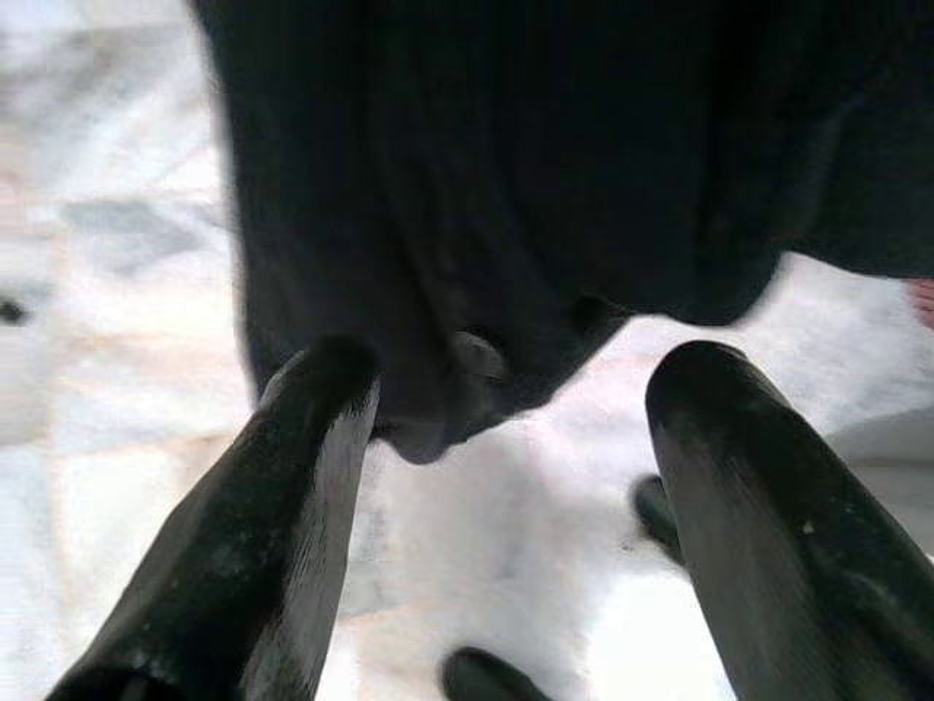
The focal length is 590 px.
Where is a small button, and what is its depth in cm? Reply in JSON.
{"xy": [482, 349], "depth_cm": 13.3}
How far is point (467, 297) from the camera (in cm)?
12.4
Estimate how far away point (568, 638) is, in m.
0.648
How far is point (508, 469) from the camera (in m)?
0.705
